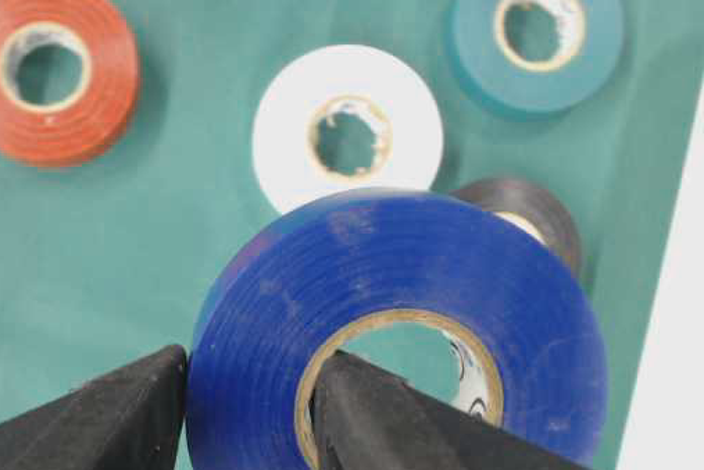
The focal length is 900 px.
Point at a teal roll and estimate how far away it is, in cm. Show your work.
Location: (524, 89)
Opposite edges: (450, 53), (619, 53)
Size in the image = 619 - 450 = 169 px
True size ≈ 6.7 cm
Distance = focal length × true size / size in the image = 900 × 6.7 / 169 = 35.7 cm
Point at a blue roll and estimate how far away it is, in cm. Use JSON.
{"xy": [365, 256], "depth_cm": 14.2}
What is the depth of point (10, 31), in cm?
34.7
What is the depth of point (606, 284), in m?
0.38
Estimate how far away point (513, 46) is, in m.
0.37
